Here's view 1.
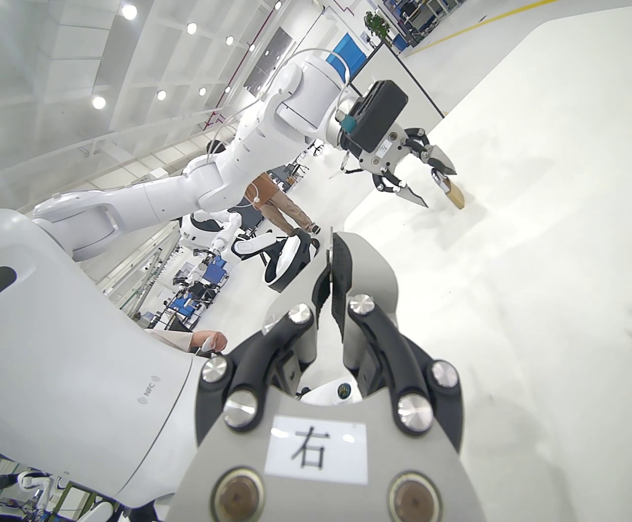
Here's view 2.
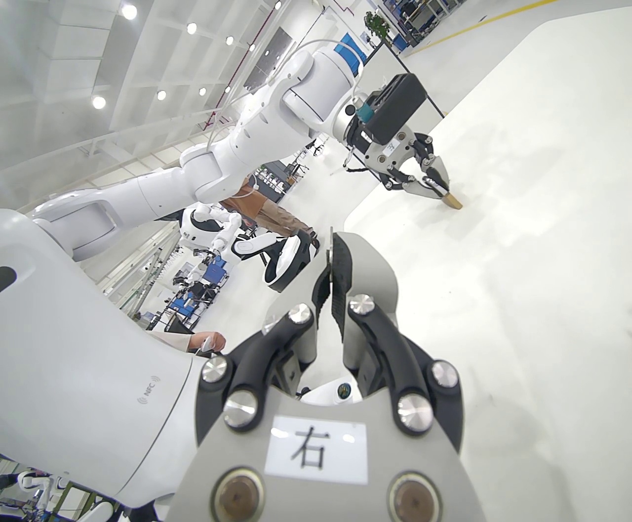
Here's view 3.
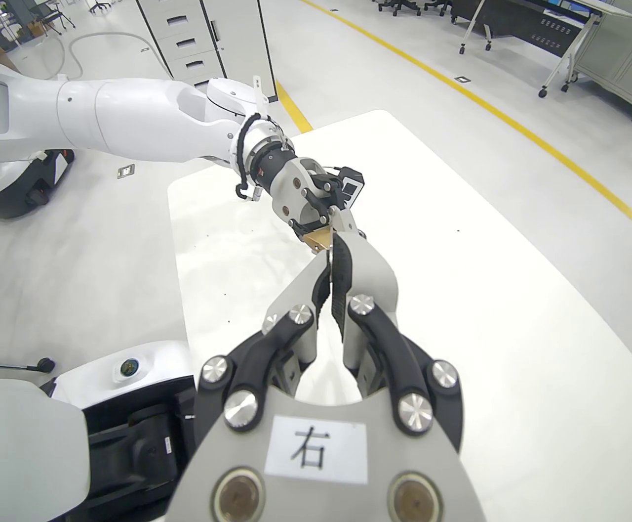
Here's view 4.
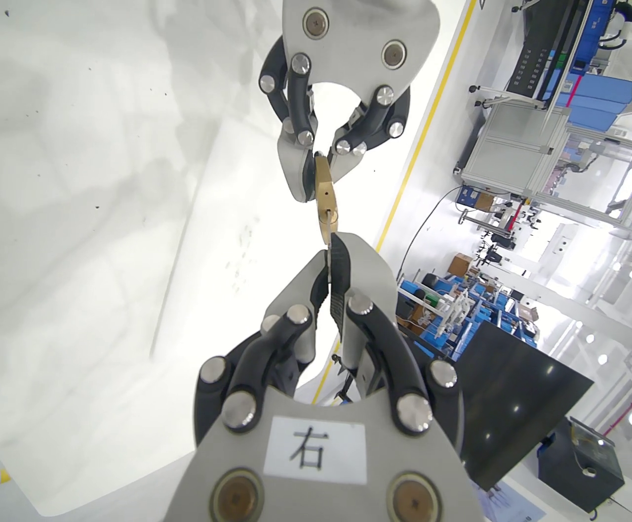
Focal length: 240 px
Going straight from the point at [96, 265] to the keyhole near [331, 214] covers 22.5 centimetres.
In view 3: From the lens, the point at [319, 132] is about 61.5 centimetres away.
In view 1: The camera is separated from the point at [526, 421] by 14.7 centimetres.
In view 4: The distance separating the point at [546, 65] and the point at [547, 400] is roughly 310.0 centimetres.
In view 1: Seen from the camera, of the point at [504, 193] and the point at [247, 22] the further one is the point at [247, 22].
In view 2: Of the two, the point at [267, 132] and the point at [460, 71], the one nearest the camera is the point at [267, 132].
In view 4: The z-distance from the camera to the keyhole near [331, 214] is 13.8 centimetres.
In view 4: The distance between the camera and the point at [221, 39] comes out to 18.9 centimetres.
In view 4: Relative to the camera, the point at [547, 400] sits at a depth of 161.8 centimetres.
